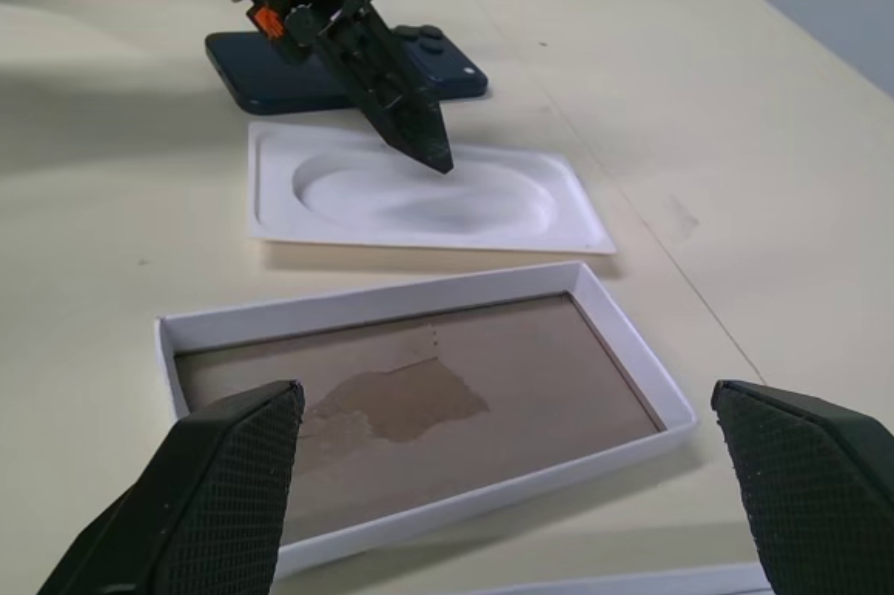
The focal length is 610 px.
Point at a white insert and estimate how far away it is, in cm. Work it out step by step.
Location: (326, 184)
Endpoints: (250, 179), (593, 208)
Apparent size = √((593 - 250)² + (208 - 179)²) = 344 px
Real size ≈ 18.0 cm
Depth = focal length × real size / apparent size = 610 × 18.0 / 344 = 31.9 cm
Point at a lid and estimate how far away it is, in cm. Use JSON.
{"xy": [178, 560], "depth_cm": 6.0}
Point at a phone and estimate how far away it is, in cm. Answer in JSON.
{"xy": [267, 84], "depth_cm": 32.6}
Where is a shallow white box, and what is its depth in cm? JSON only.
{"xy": [225, 329], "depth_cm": 21.7}
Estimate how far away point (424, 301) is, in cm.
25.4
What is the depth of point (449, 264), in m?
0.286
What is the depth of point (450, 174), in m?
0.332
